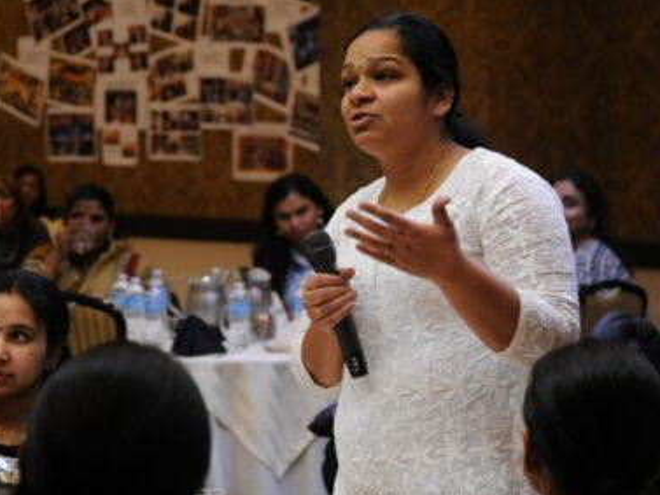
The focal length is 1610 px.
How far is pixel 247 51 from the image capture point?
924 cm

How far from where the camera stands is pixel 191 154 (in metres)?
9.61

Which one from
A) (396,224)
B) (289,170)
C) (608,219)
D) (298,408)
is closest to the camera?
(396,224)

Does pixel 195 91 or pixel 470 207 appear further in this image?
pixel 195 91

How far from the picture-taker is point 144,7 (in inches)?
383

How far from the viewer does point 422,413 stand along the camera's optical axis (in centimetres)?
271

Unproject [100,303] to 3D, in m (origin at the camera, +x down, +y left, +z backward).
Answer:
(0.18, 0.74, -5.22)

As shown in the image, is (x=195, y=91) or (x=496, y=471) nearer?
(x=496, y=471)

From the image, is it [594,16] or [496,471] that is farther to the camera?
[594,16]

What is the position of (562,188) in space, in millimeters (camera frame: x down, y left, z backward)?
(-257, -1006, -6952)

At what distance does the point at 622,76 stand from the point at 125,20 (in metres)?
3.62

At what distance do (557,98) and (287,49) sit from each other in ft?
7.08

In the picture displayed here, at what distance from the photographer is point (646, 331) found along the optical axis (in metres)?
4.71

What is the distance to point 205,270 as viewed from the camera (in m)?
9.46

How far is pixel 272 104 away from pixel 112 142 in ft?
4.44

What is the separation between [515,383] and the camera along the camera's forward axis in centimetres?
270

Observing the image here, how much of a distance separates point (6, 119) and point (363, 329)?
8.38m

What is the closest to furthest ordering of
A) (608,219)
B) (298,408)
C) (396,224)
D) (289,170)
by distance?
(396,224) < (298,408) < (608,219) < (289,170)

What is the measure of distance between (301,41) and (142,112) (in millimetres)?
1341

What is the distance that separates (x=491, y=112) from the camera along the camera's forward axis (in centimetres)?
727

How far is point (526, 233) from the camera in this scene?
8.67 ft

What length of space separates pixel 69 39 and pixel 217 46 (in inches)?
53.1

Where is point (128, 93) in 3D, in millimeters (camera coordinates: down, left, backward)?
(-947, 1238, -9917)
